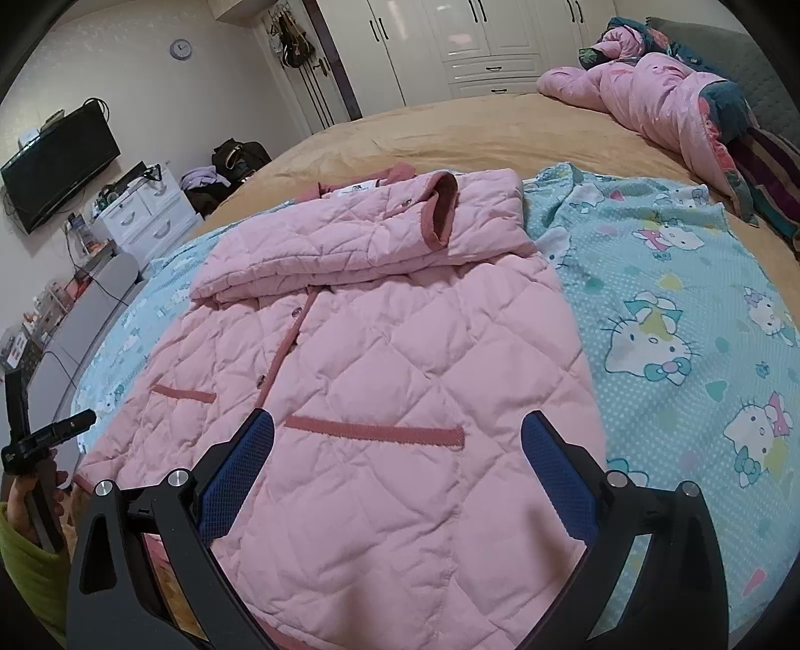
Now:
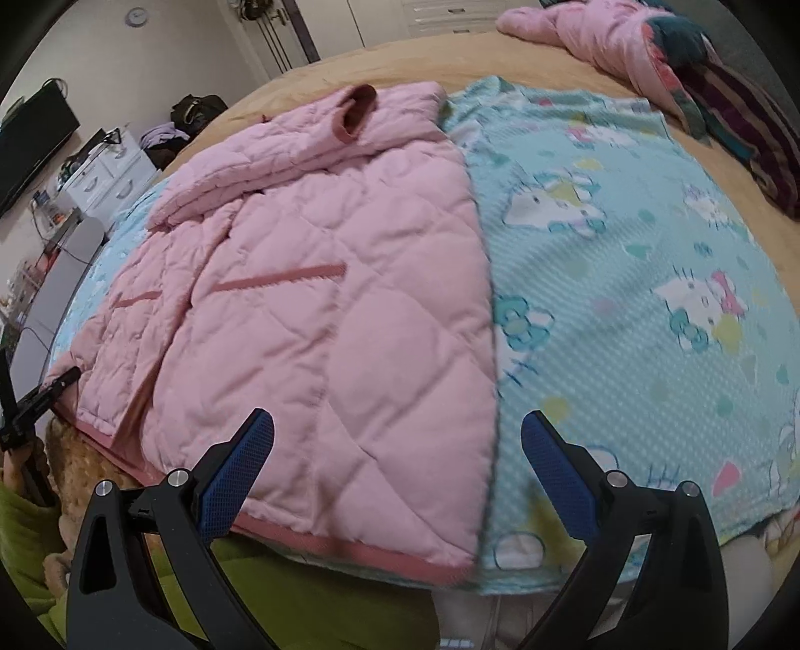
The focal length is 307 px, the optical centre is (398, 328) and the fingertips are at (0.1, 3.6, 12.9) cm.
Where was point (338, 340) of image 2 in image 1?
[465, 521]
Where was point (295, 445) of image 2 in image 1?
[423, 621]
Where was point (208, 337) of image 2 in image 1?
[296, 487]
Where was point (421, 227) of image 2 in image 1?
[544, 395]
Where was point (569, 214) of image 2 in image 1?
[660, 353]
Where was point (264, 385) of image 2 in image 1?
[386, 567]
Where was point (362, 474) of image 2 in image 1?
[489, 640]
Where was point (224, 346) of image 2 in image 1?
[322, 508]
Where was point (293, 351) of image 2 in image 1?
[416, 532]
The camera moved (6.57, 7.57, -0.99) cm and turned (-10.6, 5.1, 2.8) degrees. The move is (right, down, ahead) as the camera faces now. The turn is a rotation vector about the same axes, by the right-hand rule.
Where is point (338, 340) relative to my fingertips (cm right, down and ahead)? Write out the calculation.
Match in image 1: (465, 521)
Lens distortion: too large to triangulate
Estimated depth: about 17.6 cm
Right of the camera = (x - centre x) * depth / focal length = (338 - 398) * 17.6 / 307 = -3.4 cm
Down from the camera = (y - centre y) * depth / focal length = (340 - 328) * 17.6 / 307 = 0.7 cm
Offset = (right, down, depth) - fingertips = (-3.4, 0.7, 17.6) - (0.1, 3.6, 12.9) = (-3.5, -2.9, 4.7) cm
If I closed now, would that point be between the fingertips? no
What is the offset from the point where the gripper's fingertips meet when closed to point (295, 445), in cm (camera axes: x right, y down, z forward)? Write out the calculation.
Match in image 1: (423, 621)
Lens distortion: too large to triangulate
Estimated depth: about 15.0 cm
Right of the camera: about -5.6 cm
Down from the camera: about 6.3 cm
Offset = (right, down, depth) - fingertips = (-5.6, 6.3, 15.0) - (0.1, 3.6, 12.9) = (-5.7, 2.7, 2.1) cm
If I closed now, would that point be between the fingertips? no
